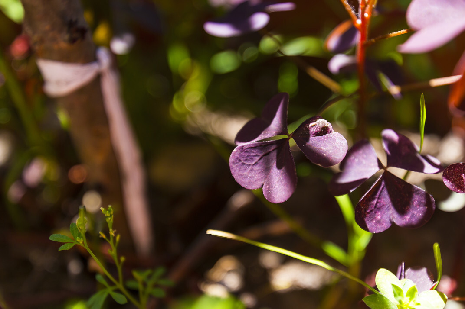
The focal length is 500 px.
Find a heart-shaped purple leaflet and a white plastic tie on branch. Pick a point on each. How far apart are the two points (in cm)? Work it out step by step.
Heart-shaped purple leaflet: pixel (394, 205), depth ≈ 12.6 cm
White plastic tie on branch: pixel (118, 133), depth ≈ 17.8 cm
Difference in the image plane ≈ 8.9 cm
Depth difference = 17.8 − 12.6 = 5.2 cm
Distance = √(difference in the image plane² + depth difference²) = √(8.9² + 5.2²) = 10.3 cm
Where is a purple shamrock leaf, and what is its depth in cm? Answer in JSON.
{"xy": [278, 152], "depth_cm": 12.9}
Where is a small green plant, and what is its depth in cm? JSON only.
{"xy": [115, 281], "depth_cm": 12.7}
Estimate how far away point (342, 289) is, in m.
0.187
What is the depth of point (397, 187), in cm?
12.8
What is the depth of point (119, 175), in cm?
19.0
